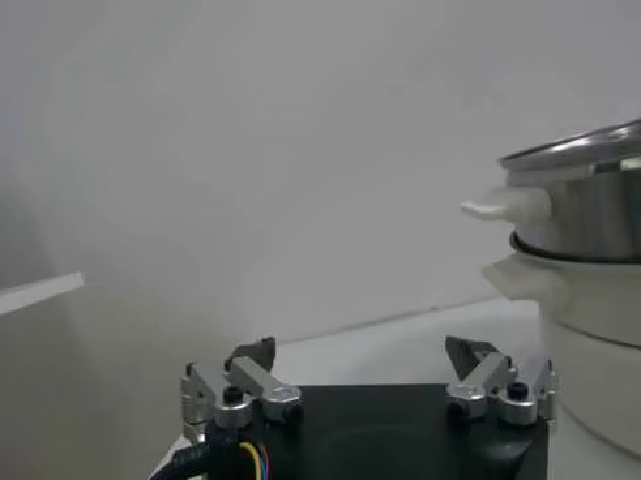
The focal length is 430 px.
> Quick one: depth of the surface at (182, 75)?
Close to 67.0 centimeters.
> Which one is more in the foreground, the surface at (33, 138) or the surface at (602, 85)?
The surface at (602, 85) is closest.
> what depth is the surface at (136, 174) at
I'd say 70.8 centimeters.
> is the surface at (287, 191) more distant from the lens than the surface at (123, 442)
Write 1 for yes and 0 for no.
0
> At what distance from the camera does the surface at (18, 99) appear?
Close to 70.9 centimeters.
